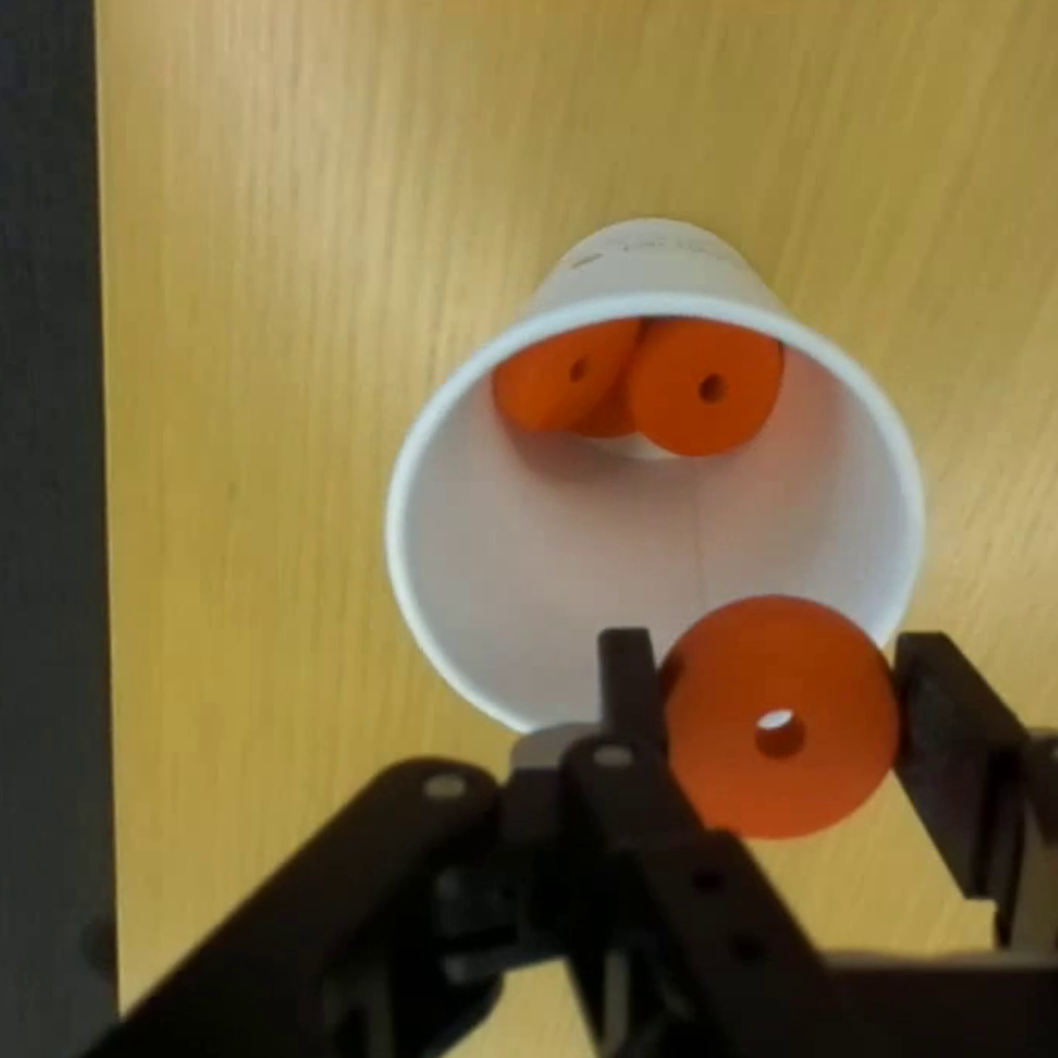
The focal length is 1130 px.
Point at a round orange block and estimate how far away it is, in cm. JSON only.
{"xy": [777, 671], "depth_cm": 15.8}
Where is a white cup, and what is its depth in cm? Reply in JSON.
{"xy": [558, 540], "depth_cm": 24.3}
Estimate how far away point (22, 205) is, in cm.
107.2
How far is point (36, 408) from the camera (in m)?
1.18
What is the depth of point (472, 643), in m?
0.20
